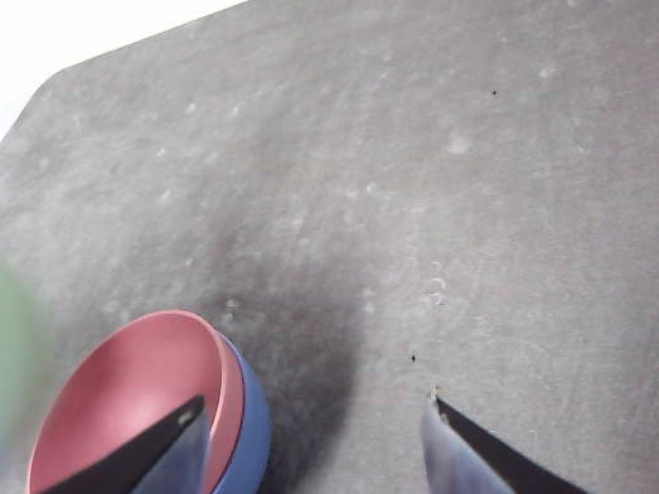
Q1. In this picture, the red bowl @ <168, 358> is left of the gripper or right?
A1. It's left for the red bowl @ <168, 358>.

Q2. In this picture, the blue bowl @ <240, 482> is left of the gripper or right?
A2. It's left for the blue bowl @ <240, 482>.

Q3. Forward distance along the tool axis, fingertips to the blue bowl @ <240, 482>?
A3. Around 15.1 centimetres to go.

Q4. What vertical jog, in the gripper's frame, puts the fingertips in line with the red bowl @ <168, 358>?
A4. Go 10.4 centimetres down.

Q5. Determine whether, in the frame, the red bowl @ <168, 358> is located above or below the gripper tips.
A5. The red bowl @ <168, 358> appears above the gripper tips in the frame.

